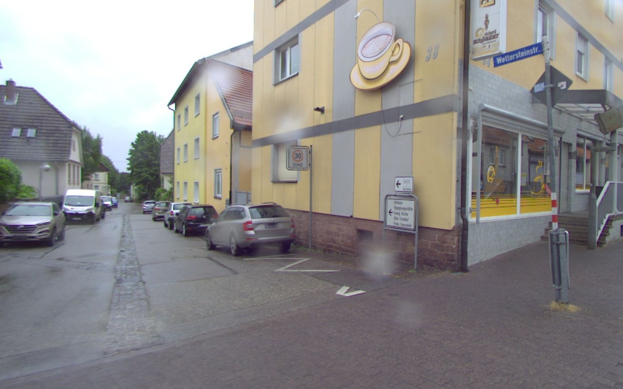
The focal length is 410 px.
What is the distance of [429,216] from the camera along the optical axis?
8.16m

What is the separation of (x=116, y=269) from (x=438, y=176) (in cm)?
810

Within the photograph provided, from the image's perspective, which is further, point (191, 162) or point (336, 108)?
point (191, 162)

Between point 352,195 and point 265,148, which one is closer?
point 352,195

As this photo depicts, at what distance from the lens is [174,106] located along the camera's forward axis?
38623mm

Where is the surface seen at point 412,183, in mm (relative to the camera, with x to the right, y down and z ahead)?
(2069, -220, 8286)

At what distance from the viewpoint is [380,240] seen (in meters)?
9.61

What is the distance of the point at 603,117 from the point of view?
28.7 ft

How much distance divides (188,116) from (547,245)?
1063 inches

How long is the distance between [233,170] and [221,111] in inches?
154

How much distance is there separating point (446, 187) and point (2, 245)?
16201mm

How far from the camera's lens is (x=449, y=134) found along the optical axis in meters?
7.70

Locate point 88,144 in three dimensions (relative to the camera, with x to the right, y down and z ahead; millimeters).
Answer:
(-22669, -4895, 42763)

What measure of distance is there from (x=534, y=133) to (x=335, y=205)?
535 centimetres

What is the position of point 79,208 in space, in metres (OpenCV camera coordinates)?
(-16.15, 0.94, 29.36)

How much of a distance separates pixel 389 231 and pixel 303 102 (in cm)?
548

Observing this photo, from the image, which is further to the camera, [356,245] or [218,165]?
[218,165]

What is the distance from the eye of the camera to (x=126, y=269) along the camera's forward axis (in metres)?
10.4

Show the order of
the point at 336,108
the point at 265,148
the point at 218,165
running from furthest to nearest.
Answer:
the point at 218,165 → the point at 265,148 → the point at 336,108

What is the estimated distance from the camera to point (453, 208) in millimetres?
7688

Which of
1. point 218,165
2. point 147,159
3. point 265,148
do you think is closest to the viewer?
point 265,148

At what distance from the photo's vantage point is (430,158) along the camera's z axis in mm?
8132

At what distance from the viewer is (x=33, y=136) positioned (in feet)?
110
